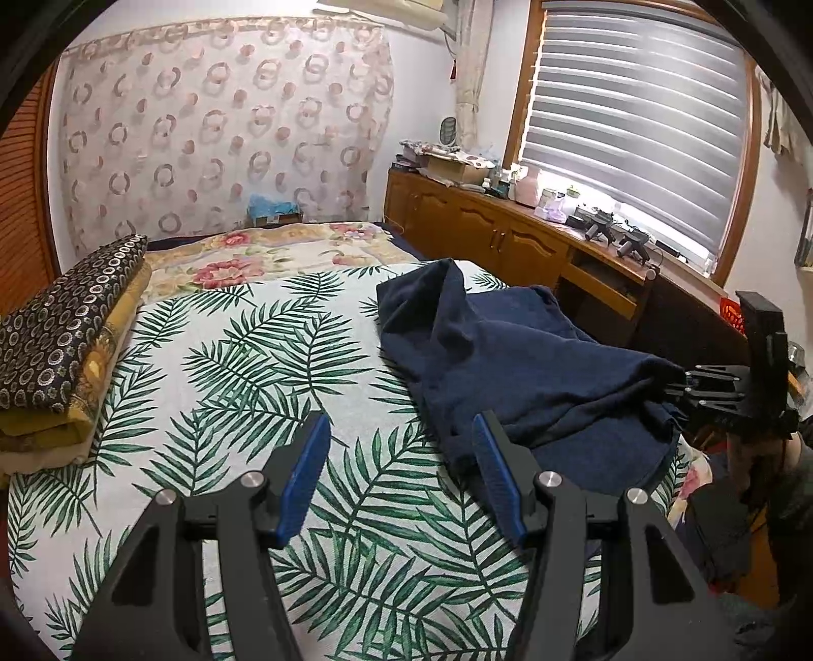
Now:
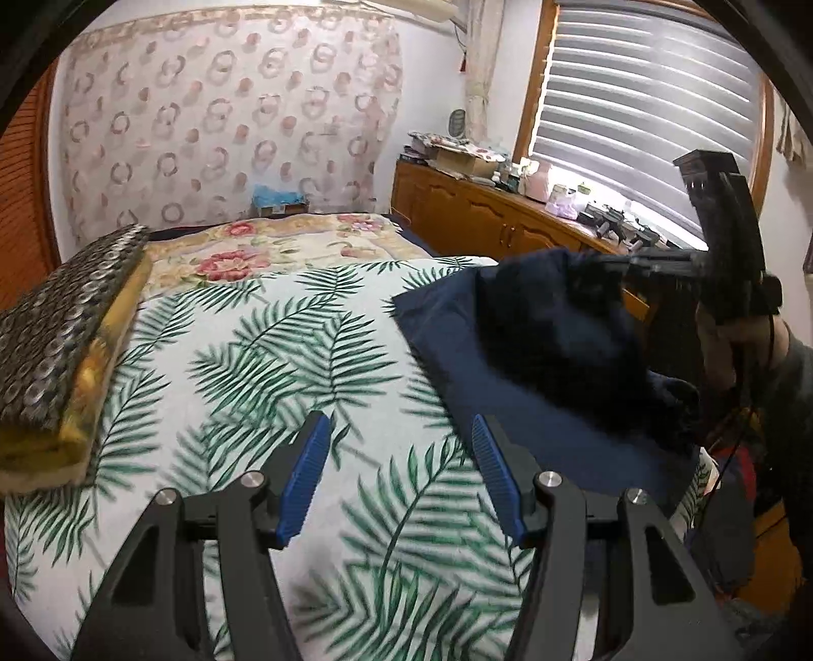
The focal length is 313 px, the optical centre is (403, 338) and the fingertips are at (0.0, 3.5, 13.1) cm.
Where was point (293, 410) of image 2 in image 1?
[273, 397]
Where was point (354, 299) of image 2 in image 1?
[334, 301]
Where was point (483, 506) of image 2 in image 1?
[442, 484]
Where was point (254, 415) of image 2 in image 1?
[239, 401]
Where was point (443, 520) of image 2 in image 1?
[402, 495]
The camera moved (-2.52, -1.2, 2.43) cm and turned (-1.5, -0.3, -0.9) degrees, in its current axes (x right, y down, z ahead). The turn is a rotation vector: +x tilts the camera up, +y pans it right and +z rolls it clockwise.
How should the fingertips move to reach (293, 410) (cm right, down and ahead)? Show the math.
Same point in image 1: (273, 397)
Lens distortion: small
Without the rotation = (273, 397) rotated by (1.5, 0.3, 0.9) degrees = (275, 386)
Shift in y = 386 - 410 = -24 px
Pixels from centre = 386 - 338 = 48 px
Depth = (focal length * move down - pixels from centre * move ahead) / shift = (313 * (-1.2) - 48 * 2.43) / (-24) = (-375.6 - 116.64) / (-24) = -492.24 / (-24) = 20.5 cm
Right of the camera ~ -7.7 cm
Down from the camera ~ 5.1 cm
From the fingertips = (right, down, depth) - fingertips = (-7.7, 5.1, 20.5) - (0.0, 3.5, 13.1) = (-7.7, 1.6, 7.4) cm
Would the fingertips close on that exact spot? no
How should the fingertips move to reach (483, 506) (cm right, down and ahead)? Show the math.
Same point in image 1: (442, 484)
Lens distortion: too large to triangulate
Estimated depth ~ 17.5 cm
Right of the camera ~ 5.1 cm
Down from the camera ~ 10.8 cm
From the fingertips = (right, down, depth) - fingertips = (5.1, 10.8, 17.5) - (0.0, 3.5, 13.1) = (5.1, 7.3, 4.4) cm
Would the fingertips close on that exact spot? no
